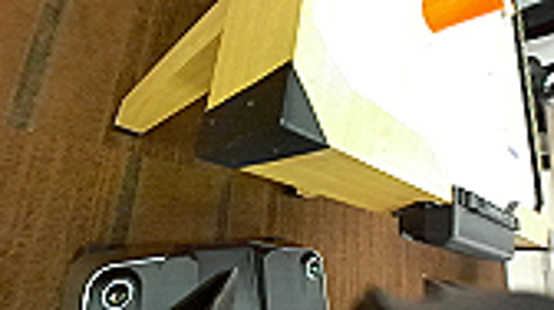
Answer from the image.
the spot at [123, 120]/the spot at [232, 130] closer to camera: spot at [232, 130]
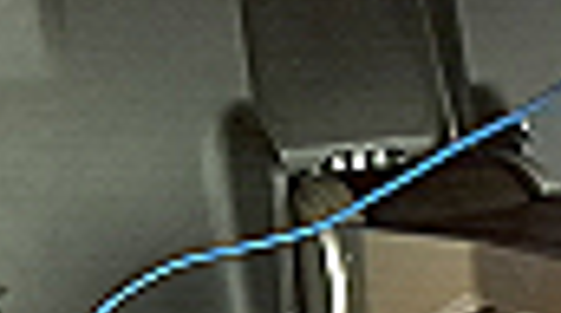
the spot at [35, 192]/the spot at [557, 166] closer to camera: spot at [35, 192]
